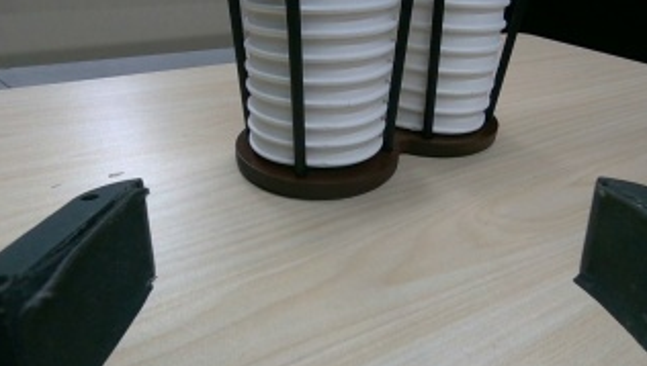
measured depth of pixel x=285, y=70: 8.7 inches
estimated depth of pixel x=586, y=64: 24.4 inches
far object pixel x=132, y=197 vs pixel x=56, y=56: pixel x=56, y=56
viewer distance to pixel x=242, y=174: 10.9 inches
pixel x=408, y=76 depth (from camera): 11.1 inches
line length pixel x=408, y=76 to pixel x=586, y=64: 18.9 inches
